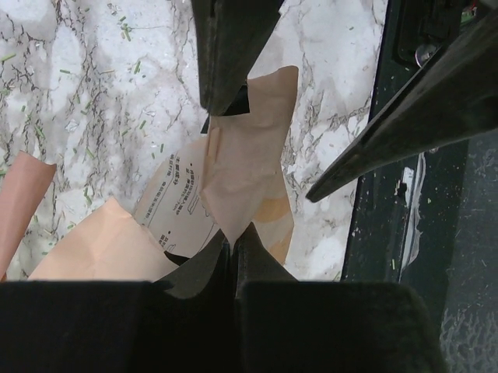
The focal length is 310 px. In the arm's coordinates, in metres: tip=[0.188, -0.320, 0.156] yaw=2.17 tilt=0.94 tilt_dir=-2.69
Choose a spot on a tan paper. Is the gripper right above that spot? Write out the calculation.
Tan paper: pixel (249, 162)
Going straight down, the gripper lands at: (215, 218)
Offset right in the image: about 0.001 m
Offset up in the image: about 0.027 m
Image right, in the arm's axes = (cos(yaw), sin(yaw)) = (cos(2.17), sin(2.17)) = (-0.564, 0.826)
Image up, in the arm's axes = (-sin(yaw), cos(yaw)) = (-0.826, -0.564)
Move = offset right * image right + offset up * image up = 0.001 * (-0.564, 0.826) + 0.027 * (-0.826, -0.564) = (-0.023, -0.014) m
New position = tip + move = (0.188, -0.320) + (-0.023, -0.014) = (0.165, -0.334) m
Length of the move = sqrt((-0.023)^2 + (-0.014)^2) = 0.027 m
Lined up (within 0.02 m)? 0.027 >= 0.02, so no
